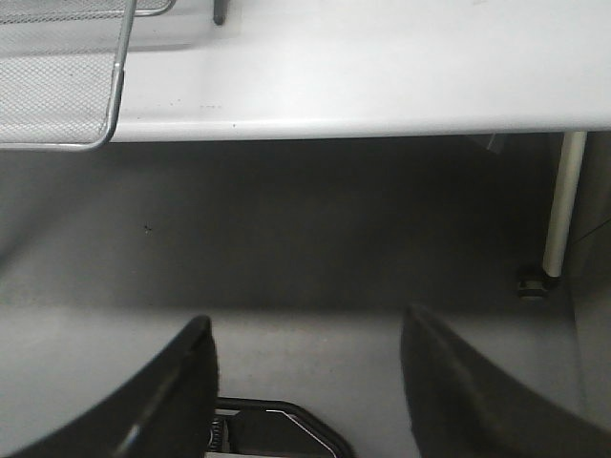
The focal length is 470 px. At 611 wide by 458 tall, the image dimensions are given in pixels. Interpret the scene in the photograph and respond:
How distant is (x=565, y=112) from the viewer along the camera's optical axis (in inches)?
15.56

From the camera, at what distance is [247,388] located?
104.1 centimetres

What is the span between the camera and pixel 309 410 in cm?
101.0

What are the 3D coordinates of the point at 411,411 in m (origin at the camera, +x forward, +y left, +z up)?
(0.117, -0.027, -0.048)

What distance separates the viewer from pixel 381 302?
1071 mm

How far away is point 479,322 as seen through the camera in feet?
3.347

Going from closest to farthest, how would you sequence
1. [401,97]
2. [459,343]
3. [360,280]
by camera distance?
1. [459,343]
2. [401,97]
3. [360,280]

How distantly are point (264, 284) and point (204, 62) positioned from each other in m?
0.733

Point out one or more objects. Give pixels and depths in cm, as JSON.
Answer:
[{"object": "table leg", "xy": [558, 211], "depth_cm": 78.5}]

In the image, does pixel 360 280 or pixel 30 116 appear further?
pixel 360 280

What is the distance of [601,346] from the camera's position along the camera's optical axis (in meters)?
0.861

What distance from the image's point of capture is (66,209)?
1242 millimetres

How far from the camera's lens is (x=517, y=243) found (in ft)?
3.533

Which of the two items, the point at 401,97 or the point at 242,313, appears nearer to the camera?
the point at 401,97

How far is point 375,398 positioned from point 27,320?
0.859m

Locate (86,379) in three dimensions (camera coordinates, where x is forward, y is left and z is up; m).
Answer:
(1.104, 0.503, -0.376)

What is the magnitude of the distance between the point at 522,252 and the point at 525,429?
1111 millimetres

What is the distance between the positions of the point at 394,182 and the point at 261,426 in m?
0.632
